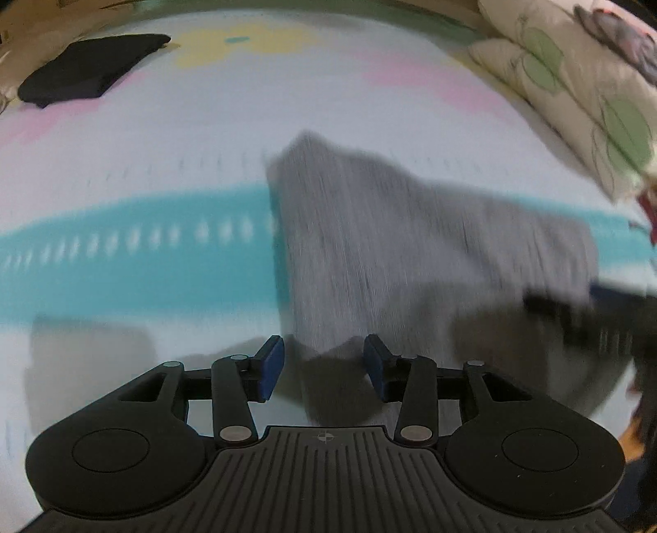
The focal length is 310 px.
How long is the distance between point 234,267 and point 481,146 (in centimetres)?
28.6

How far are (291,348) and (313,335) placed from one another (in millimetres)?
13

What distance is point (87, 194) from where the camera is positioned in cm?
18.7

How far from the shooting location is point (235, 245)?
0.178 meters

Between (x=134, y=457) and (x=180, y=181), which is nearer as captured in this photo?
(x=134, y=457)

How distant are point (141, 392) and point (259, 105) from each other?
0.892 ft

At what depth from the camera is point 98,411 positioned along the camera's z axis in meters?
0.062

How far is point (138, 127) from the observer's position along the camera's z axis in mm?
232

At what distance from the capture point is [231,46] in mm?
344

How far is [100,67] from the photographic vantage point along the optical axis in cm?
28.9

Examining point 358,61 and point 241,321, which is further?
point 358,61

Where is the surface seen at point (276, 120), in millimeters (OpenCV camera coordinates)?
(-33, -144, 248)

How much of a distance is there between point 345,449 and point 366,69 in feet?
1.397

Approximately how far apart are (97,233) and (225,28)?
472 mm

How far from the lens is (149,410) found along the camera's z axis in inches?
2.63

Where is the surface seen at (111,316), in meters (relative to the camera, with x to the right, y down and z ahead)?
(-0.114, 0.020, 0.147)

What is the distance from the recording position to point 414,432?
0.205 ft

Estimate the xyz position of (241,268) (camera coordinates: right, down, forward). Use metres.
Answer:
(-0.041, -0.008, 0.172)

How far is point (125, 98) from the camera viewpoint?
25.8 centimetres

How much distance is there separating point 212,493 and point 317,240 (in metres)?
0.149

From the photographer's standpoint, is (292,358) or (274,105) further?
(274,105)

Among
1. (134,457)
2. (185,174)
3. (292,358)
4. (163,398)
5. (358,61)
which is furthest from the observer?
(358,61)

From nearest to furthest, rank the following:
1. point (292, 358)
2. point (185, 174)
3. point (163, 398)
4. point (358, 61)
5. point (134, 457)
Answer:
point (134, 457)
point (163, 398)
point (292, 358)
point (185, 174)
point (358, 61)
